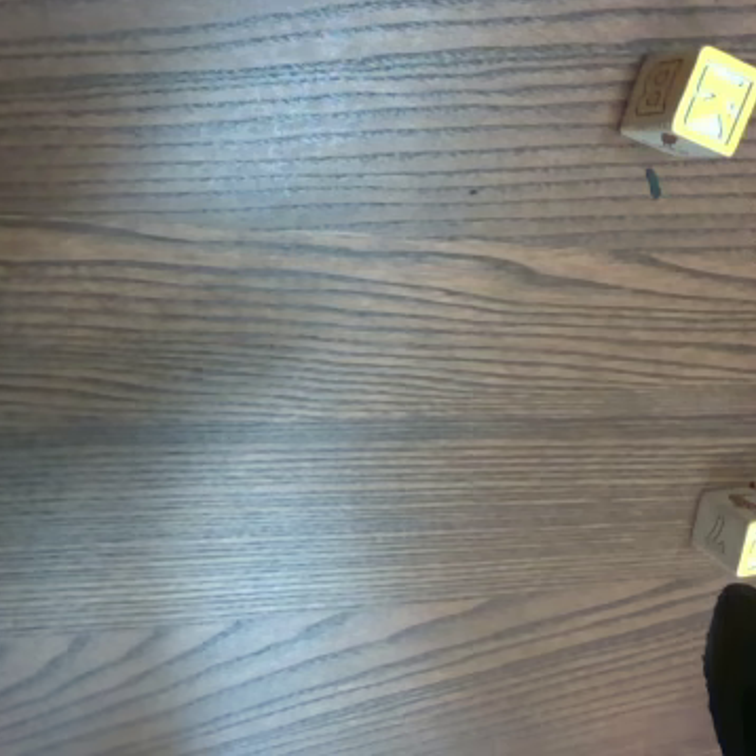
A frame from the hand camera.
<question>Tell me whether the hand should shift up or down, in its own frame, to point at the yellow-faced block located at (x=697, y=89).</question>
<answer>The gripper should go up.</answer>
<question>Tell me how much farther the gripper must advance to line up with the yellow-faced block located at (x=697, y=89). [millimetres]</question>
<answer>Around 183 millimetres forward.</answer>
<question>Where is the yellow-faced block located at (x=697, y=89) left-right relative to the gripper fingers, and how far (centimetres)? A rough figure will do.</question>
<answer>Should be 12 centimetres right.</answer>
